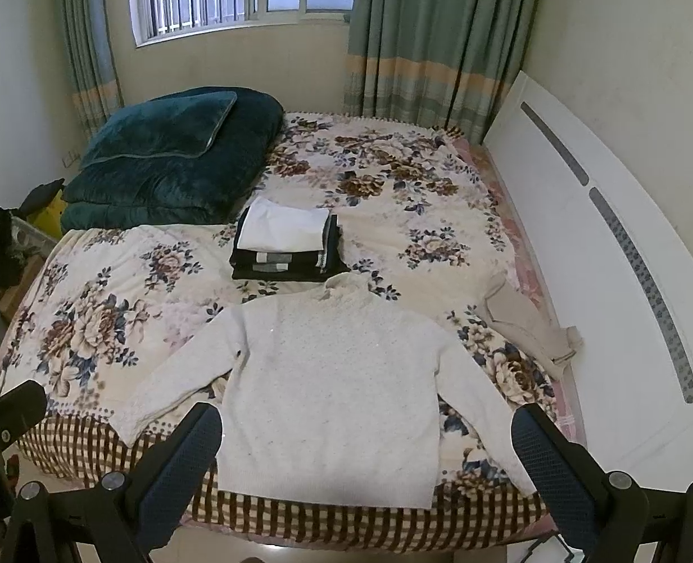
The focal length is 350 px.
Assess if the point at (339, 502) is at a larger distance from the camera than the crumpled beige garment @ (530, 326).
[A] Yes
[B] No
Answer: [B]
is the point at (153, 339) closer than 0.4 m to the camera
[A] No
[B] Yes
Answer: [A]
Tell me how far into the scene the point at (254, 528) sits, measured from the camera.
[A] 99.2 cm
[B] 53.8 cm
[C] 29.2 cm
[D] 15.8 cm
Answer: [B]
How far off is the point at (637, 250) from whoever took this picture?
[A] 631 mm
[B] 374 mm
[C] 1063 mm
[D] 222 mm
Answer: [A]
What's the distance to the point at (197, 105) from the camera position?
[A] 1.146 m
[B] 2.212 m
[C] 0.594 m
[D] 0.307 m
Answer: [A]
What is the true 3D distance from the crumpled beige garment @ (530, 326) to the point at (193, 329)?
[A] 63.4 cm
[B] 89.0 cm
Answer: [B]
